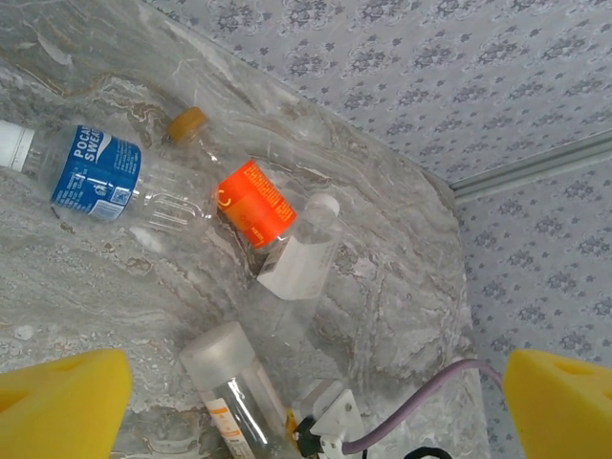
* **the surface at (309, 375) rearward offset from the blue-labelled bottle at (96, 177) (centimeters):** 17.1
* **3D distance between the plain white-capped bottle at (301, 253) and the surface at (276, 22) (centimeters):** 28.0
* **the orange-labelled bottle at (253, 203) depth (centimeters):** 36.8
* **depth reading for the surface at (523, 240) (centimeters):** 79.2
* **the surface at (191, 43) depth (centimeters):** 43.1
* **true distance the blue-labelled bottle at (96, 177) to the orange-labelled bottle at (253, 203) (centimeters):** 14.2
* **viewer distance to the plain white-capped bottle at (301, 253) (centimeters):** 42.7
